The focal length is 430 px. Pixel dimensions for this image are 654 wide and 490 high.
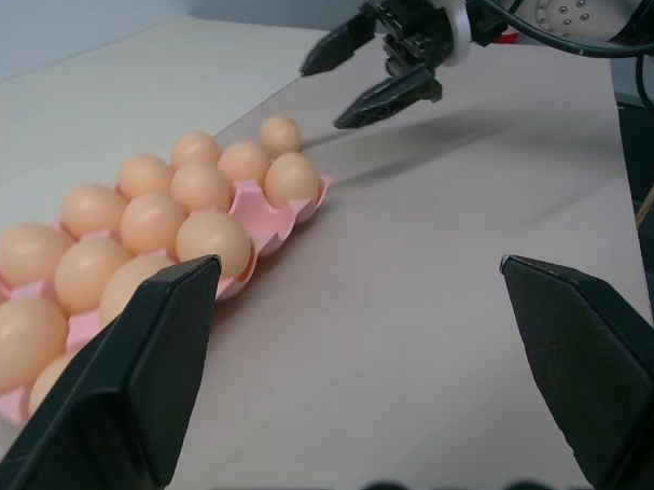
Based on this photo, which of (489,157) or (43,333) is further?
(489,157)

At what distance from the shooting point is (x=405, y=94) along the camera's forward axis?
1.010ft

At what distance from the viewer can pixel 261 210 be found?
30.2cm

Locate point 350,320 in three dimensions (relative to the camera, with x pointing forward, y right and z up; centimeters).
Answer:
(25.0, 1.4, -4.4)

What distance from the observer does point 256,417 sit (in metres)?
0.205

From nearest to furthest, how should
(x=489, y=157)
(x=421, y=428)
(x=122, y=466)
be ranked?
(x=122, y=466)
(x=421, y=428)
(x=489, y=157)

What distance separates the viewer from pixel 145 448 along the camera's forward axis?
6.4 centimetres

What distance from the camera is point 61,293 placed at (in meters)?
0.223

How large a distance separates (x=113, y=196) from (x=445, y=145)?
287 mm

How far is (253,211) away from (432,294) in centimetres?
13.4

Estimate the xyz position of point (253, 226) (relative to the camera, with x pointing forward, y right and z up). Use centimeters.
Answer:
(29.6, -5.1, 1.3)

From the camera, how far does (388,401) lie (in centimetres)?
20.9

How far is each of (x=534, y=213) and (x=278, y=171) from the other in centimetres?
19.7

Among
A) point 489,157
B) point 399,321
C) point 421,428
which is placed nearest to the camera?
point 421,428

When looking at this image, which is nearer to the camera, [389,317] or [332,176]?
[389,317]

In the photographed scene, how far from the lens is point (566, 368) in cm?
7.8

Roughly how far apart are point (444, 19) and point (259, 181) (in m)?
0.177

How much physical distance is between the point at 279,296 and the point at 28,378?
0.447 feet

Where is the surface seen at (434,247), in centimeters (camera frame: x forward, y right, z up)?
(29.6, 7.5, -0.1)

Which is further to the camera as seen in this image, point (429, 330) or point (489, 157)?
point (489, 157)

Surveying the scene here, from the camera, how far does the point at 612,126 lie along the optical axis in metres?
0.431

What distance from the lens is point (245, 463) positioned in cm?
18.8

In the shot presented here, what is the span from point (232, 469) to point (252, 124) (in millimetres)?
353
